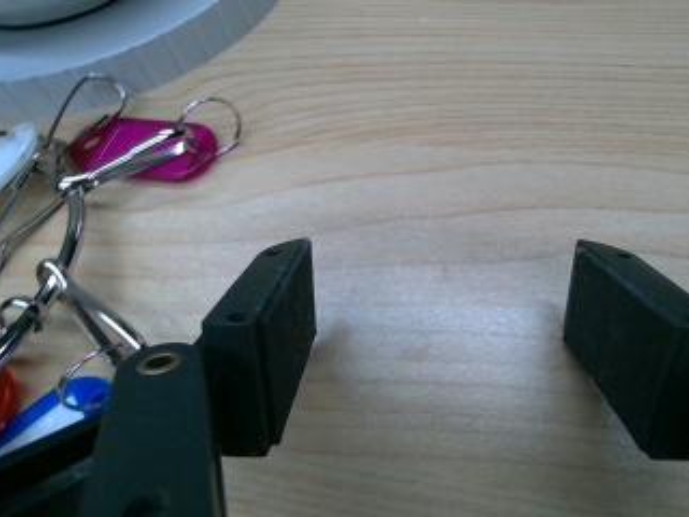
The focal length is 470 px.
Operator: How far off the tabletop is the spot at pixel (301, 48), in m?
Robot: It's 0.000 m up.
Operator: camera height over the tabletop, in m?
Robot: It's 0.104 m up.
